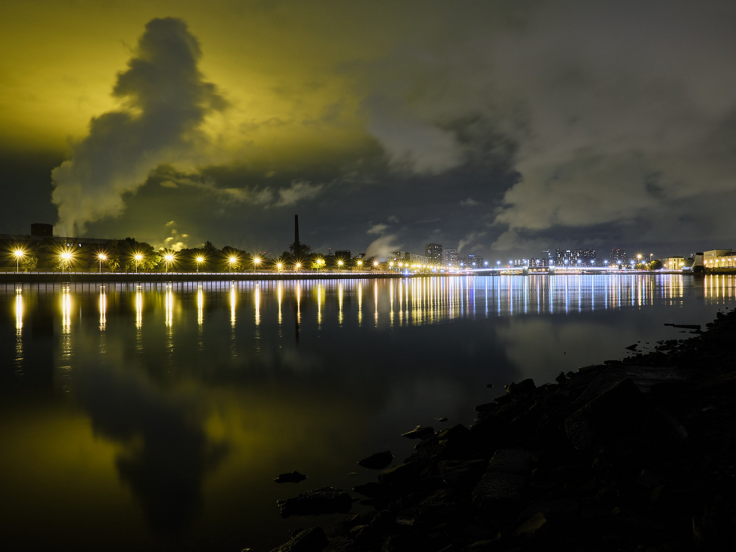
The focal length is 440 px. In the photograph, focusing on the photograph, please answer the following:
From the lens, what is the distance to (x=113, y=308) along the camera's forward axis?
32.3 metres

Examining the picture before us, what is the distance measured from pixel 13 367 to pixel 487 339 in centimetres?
1780

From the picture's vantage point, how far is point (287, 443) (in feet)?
26.0

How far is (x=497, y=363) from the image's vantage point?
15.3 meters

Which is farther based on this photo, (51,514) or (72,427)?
(72,427)

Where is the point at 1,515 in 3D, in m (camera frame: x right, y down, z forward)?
(-4.62, 3.03, 5.38)

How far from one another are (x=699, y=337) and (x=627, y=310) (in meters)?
17.7

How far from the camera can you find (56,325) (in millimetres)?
22610

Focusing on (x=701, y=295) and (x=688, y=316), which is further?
(x=701, y=295)

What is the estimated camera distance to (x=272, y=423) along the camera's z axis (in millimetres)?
8875

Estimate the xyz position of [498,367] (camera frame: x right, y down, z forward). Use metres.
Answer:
(4.31, 3.06, 14.66)

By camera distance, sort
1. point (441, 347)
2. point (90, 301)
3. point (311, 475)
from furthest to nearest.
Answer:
point (90, 301) > point (441, 347) > point (311, 475)

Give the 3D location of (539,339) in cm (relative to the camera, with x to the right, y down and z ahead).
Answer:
(798, 297, 2063)

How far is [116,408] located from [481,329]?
720 inches

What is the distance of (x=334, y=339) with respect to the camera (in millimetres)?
19713

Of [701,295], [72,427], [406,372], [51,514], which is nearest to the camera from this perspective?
[51,514]

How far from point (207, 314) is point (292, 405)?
71.5 ft

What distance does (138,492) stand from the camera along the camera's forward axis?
6102 millimetres

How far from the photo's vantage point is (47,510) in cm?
555

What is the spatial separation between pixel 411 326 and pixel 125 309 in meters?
21.6

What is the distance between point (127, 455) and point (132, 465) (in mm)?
420

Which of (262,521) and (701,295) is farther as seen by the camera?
(701,295)

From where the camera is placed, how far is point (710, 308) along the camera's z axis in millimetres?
36350
